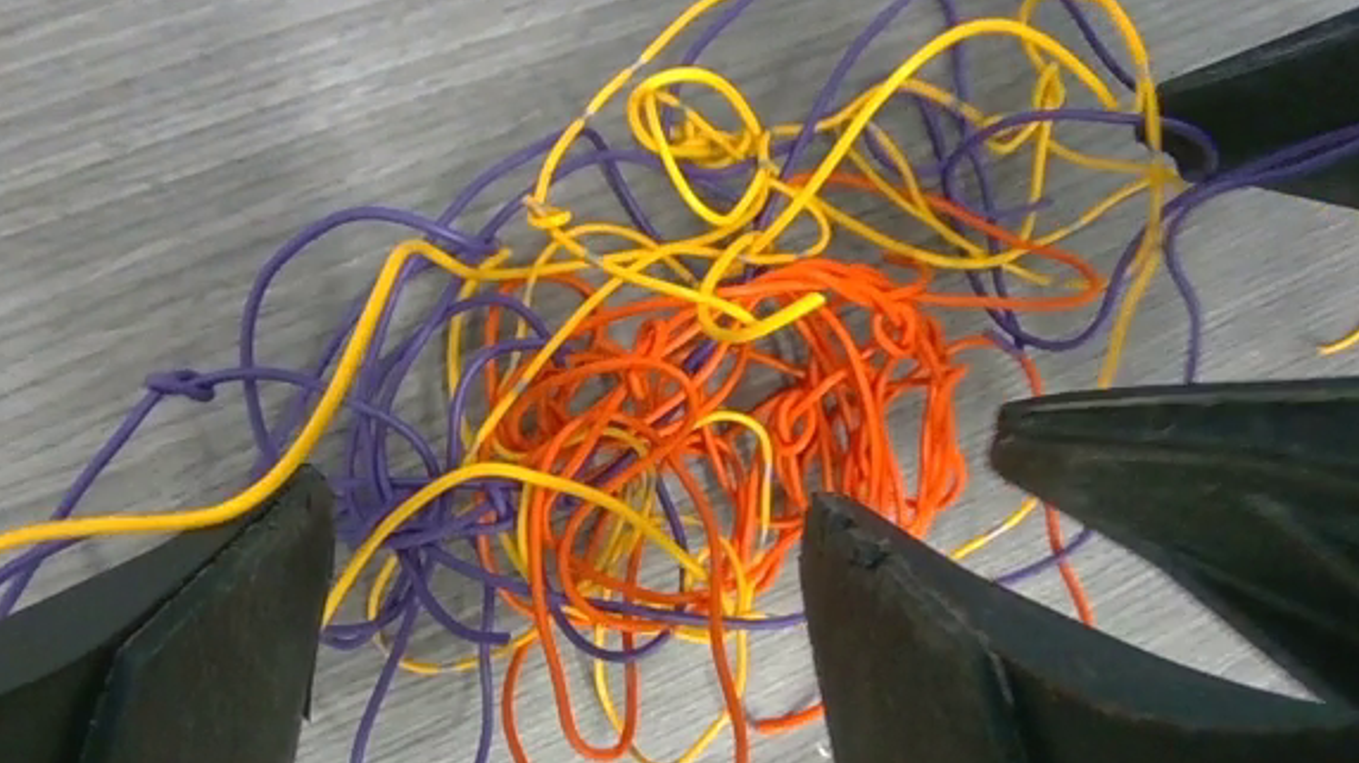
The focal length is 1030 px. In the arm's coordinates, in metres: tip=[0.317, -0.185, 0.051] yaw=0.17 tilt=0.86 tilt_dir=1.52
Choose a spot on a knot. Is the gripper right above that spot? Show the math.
Knot: at (174, 383)
Spot straight below the gripper: (539, 491)
Offset right in the picture ≈ -0.058 m
Offset up in the picture ≈ 0.017 m
Picture right, in the arm's axes = (cos(yaw), sin(yaw)) = (cos(0.17), sin(0.17)) = (0.986, 0.169)
Picture up, in the arm's axes = (-sin(yaw), cos(yaw)) = (-0.169, 0.986)
Move = offset right · picture right + offset up · picture up = -0.058 · (0.986, 0.169) + 0.017 · (-0.169, 0.986) = (-0.060, 0.007) m
Goal = tip + move = (0.317, -0.185) + (-0.060, 0.007) = (0.257, -0.178) m
Distance to move = √((-0.060)² + 0.007²) = 0.060 m
Lined up (within 0.02 m)? 0.060 ≥ 0.02, so no
